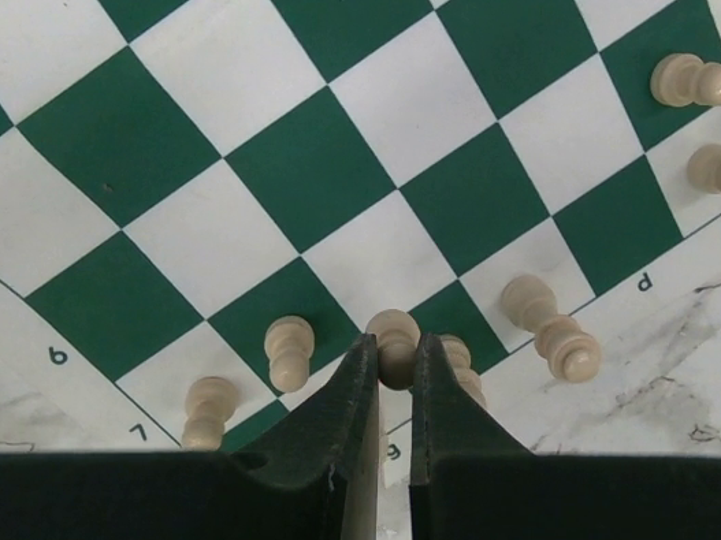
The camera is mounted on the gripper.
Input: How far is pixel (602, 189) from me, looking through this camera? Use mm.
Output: 188 millimetres.
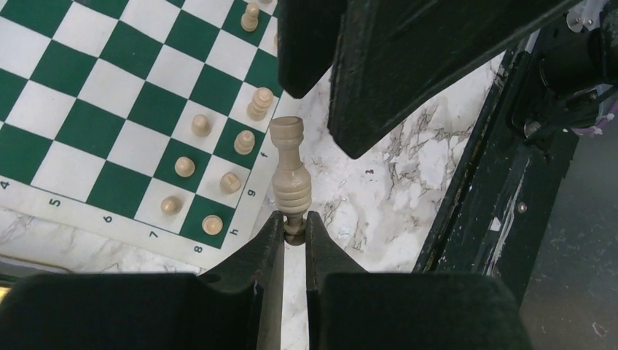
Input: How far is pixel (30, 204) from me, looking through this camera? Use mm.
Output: 232 millimetres.
